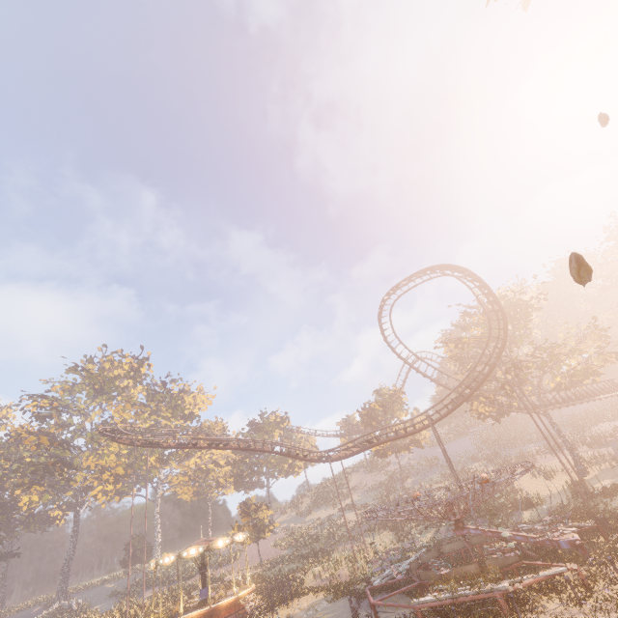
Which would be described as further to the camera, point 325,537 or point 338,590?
point 325,537

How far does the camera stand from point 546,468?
35750 millimetres

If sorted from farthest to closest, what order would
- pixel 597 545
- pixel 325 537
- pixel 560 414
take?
1. pixel 560 414
2. pixel 325 537
3. pixel 597 545

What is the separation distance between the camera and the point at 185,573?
44.2m

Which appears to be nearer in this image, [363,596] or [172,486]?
[363,596]

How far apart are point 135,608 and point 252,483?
91.3 ft

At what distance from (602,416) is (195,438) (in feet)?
187

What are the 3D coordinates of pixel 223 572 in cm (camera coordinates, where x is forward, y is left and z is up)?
(3900, 1079, -3321)

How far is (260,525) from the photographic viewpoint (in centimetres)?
3944

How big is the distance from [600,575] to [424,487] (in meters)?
40.6

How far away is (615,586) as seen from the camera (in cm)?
1052

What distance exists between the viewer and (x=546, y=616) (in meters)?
10.0

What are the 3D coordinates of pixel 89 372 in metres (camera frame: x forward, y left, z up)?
(58.47, 41.57, -11.97)

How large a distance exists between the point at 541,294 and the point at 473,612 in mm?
36385

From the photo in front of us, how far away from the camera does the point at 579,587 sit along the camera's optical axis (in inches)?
442

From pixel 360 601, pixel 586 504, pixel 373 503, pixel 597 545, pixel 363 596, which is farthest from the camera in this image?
pixel 373 503

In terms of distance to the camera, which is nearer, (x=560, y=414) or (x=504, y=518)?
(x=504, y=518)

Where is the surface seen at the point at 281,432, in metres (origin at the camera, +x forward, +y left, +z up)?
(63.56, 5.66, -25.33)

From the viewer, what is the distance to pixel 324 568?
29.4m

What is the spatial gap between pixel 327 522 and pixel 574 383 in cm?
3916

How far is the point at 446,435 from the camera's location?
237 feet

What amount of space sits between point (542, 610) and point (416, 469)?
4852 cm

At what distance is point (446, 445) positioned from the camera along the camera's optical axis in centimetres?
6712
